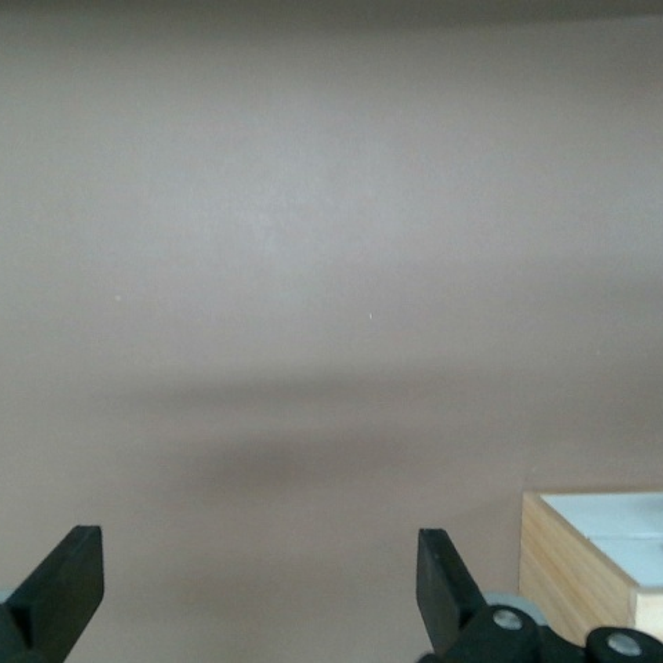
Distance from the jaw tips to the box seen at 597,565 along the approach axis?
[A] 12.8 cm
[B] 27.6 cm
B
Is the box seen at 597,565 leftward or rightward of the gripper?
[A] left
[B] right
B
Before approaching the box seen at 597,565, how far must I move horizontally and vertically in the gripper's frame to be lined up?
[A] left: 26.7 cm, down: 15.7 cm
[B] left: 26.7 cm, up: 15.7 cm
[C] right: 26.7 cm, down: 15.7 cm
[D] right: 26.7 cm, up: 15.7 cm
C
